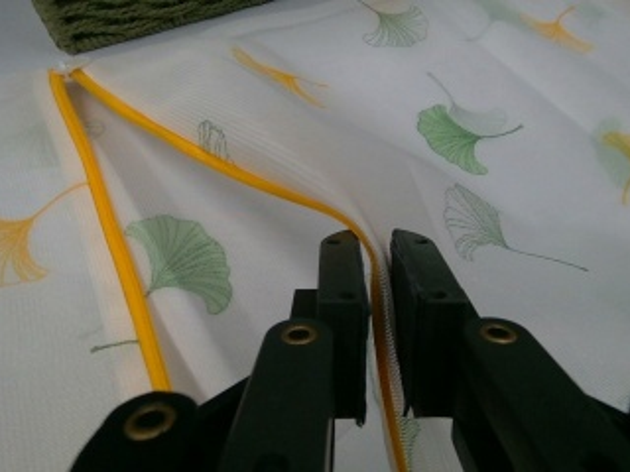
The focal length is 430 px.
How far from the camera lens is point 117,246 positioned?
0.582 feet

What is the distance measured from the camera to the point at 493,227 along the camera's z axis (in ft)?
0.67

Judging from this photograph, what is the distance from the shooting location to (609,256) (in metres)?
0.20

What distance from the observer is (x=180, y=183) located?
0.20m

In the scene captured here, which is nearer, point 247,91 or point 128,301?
point 128,301

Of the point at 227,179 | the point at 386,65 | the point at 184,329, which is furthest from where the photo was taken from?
the point at 386,65

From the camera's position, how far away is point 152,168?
202 millimetres

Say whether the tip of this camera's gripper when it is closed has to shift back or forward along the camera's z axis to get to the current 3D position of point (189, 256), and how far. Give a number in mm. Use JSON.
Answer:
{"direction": "forward", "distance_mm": 68}

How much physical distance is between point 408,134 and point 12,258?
7.51 inches

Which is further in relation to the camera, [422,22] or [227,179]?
[422,22]

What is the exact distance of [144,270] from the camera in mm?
175

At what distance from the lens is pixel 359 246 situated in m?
0.10

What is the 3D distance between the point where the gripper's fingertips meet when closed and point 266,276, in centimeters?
7.6

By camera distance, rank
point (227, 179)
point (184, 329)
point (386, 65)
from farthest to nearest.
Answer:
point (386, 65) → point (227, 179) → point (184, 329)

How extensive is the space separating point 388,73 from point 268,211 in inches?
4.99

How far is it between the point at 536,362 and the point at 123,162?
0.19 meters

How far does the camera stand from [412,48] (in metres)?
0.27

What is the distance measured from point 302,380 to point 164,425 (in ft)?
0.06

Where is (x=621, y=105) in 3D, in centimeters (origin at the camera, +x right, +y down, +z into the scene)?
(19.8, -8.5, 26.5)

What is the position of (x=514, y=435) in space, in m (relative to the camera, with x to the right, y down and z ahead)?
(0.024, 0.024, 0.051)

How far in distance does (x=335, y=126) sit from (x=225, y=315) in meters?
0.12

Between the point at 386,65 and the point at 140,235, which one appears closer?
the point at 140,235

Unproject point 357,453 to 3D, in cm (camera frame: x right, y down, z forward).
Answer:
(1.4, 7.0, 13.7)

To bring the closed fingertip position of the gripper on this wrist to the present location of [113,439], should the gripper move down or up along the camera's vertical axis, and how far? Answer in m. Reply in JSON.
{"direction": "down", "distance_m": 0.018}

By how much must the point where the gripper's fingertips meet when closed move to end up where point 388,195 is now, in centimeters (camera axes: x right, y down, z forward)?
(2.1, -2.6, 9.5)

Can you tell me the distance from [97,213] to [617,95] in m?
0.32

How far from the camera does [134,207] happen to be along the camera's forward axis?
19.0cm
